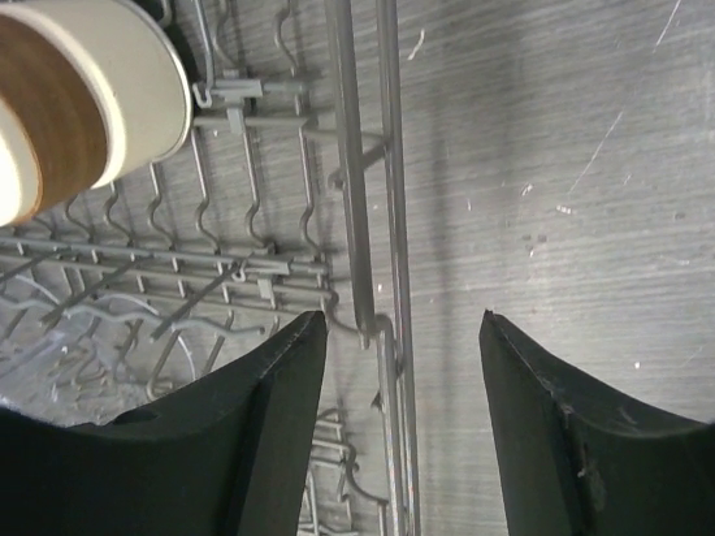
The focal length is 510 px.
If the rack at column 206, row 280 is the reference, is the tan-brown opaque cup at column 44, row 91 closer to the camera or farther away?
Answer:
Closer.
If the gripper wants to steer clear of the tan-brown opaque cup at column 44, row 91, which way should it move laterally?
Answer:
Right.
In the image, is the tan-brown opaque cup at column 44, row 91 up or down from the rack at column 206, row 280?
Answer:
Up.
